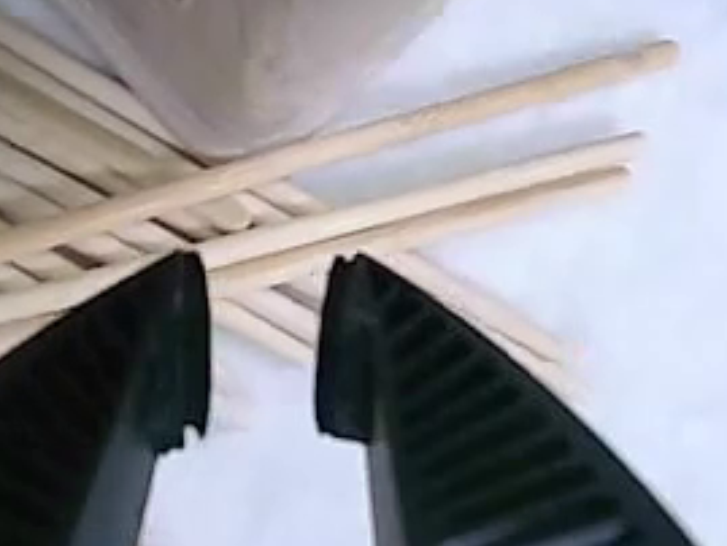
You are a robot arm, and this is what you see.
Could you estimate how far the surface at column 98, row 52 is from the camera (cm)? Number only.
22.1

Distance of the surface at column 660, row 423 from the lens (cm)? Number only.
24.9

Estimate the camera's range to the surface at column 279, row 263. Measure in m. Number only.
0.231

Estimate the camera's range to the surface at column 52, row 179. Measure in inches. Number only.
8.7

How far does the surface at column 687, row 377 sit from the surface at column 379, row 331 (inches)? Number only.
5.5

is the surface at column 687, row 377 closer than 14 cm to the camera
Nope

